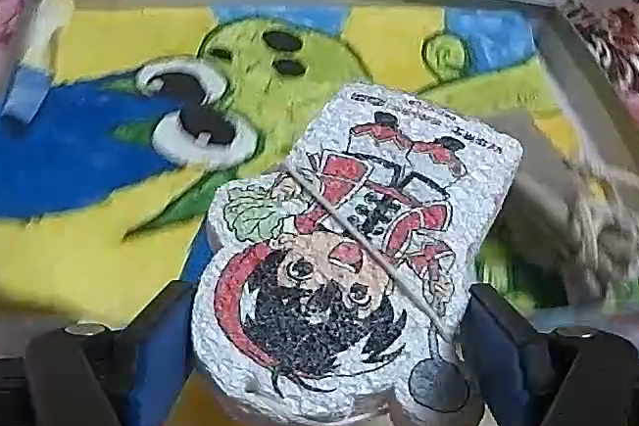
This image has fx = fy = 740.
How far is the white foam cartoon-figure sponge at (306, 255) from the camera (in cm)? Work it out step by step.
Physical span ≈ 5.9 cm
Edges: (209, 240), (475, 281)
Apparent span = √((475 - 209)² + (281 - 240)²) = 269 px
Depth = focal length · physical span / apparent span = 740 · 5.9 / 269 = 16.2 cm
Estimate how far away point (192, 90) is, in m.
0.41
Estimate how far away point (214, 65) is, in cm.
43.2
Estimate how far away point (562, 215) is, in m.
0.34
